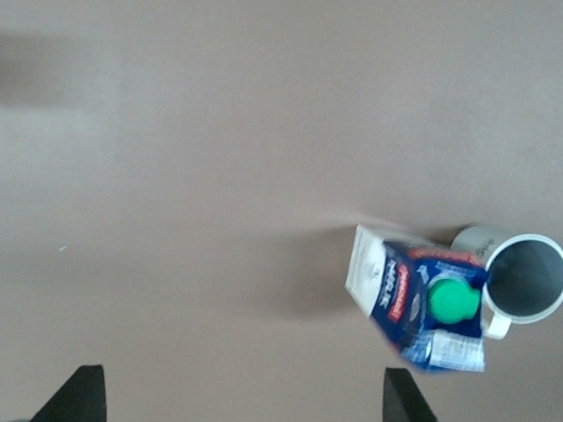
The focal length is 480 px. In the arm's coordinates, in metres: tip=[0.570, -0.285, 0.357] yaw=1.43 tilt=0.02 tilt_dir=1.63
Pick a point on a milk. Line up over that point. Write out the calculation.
Milk: at (410, 297)
Going straight down, the gripper lands at: (259, 245)
Gap right in the image ≈ 0.118 m
Gap up in the image ≈ -0.020 m
Image right, in the arm's axes = (cos(yaw), sin(yaw)) = (cos(1.43), sin(1.43)) = (0.140, 0.990)
Image up, in the arm's axes = (-sin(yaw), cos(yaw)) = (-0.990, 0.140)
Move = gap right · image right + gap up · image up = 0.118 · (0.140, 0.990) + (-0.020) · (-0.990, 0.140) = (0.036, 0.114) m
Goal = tip + move = (0.570, -0.285) + (0.036, 0.114) = (0.606, -0.171) m
Distance to move = √(0.036² + 0.114²) = 0.120 m
Already lined up (within 0.02 m)? 0.120 ≥ 0.02, so no
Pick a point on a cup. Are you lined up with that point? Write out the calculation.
Cup: at (525, 279)
Going straight down, the gripper lands at: (259, 245)
Gap right in the image ≈ 0.281 m
Gap up in the image ≈ -0.038 m
Image right, in the arm's axes = (cos(yaw), sin(yaw)) = (cos(1.43), sin(1.43)) = (0.140, 0.990)
Image up, in the arm's axes = (-sin(yaw), cos(yaw)) = (-0.990, 0.140)
Move = gap right · image right + gap up · image up = 0.281 · (0.140, 0.990) + (-0.038) · (-0.990, 0.140) = (0.077, 0.273) m
Goal = tip + move = (0.570, -0.285) + (0.077, 0.273) = (0.647, -0.012) m
Distance to move = √(0.077² + 0.273²) = 0.284 m
Lined up (within 0.02 m)? 0.284 ≥ 0.02, so no
